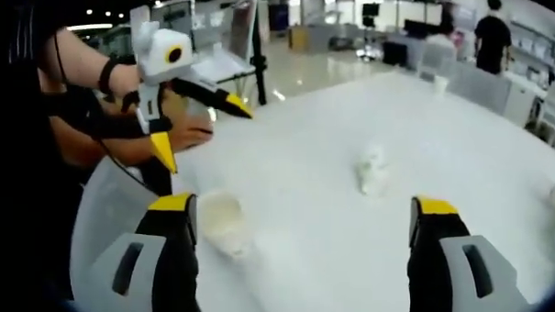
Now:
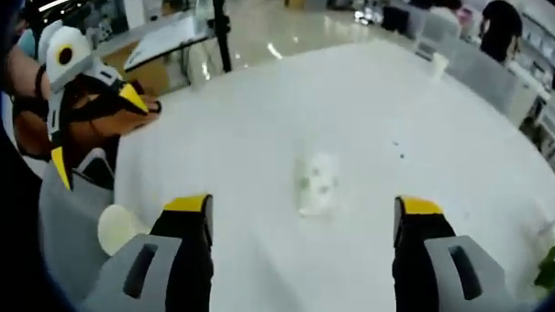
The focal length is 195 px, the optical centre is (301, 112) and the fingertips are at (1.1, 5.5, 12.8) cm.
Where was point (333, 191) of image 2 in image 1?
[388, 170]
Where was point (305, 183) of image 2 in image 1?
[368, 166]
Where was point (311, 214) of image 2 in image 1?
[371, 190]
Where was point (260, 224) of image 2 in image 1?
[333, 205]
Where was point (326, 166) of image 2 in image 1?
[380, 153]
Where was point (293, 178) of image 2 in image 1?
[351, 170]
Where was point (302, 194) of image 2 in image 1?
[364, 174]
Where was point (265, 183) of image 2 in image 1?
[329, 176]
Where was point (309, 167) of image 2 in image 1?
[366, 155]
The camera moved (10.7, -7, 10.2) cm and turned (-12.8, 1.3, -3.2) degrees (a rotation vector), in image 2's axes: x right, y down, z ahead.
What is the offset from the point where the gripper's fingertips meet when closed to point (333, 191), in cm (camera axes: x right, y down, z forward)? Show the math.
Same point in image 1: (388, 170)
Lens distortion: large, but it has little effect on this depth
With the camera's turn undone = (388, 170) rotated by (12.8, -1.3, 3.2) degrees = (377, 129)
Shift in y = 129 - 191 = -62 px
Pixels from centre = 129 - 112 = 17 px
Depth = (focal length · move down - pixels from centre · move ahead) / shift = (195 · (-7) - 17 · 10.2) / (-62) = (-1365 - 173.4) / (-62) = -1538.4 / (-62) = 24.8 cm
Right of the camera ≈ 4.3 cm
Down from the camera ≈ 10.7 cm
From the fingertips = (right, down, depth) - fingertips = (4.3, 10.7, 24.8) - (1.1, 5.5, 12.8) = (3.2, 5.2, 12.0) cm
If I closed now, would that point be between the fingertips? no
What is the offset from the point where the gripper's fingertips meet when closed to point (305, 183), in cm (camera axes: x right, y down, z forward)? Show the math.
Same point in image 1: (368, 166)
Lens distortion: small
With the camera's turn undone = (368, 166) rotated by (12.8, -1.3, 3.2) degrees = (359, 124)
Shift in y = 124 - 183 = -59 px
Pixels from centre = 124 - 112 = 12 px
Depth = (focal length · move down - pixels from centre · move ahead) / shift = (195 · (-7) - 12 · 10.2) / (-59) = (-1365 - 122.4) / (-59) = -1487.4 / (-59) = 25.2 cm
Right of the camera ≈ 0.6 cm
Down from the camera ≈ 9.7 cm
From the fingertips = (right, down, depth) - fingertips = (0.6, 9.7, 25.2) - (1.1, 5.5, 12.8) = (-0.5, 4.2, 12.4) cm
If I closed now, would that point be between the fingertips? no
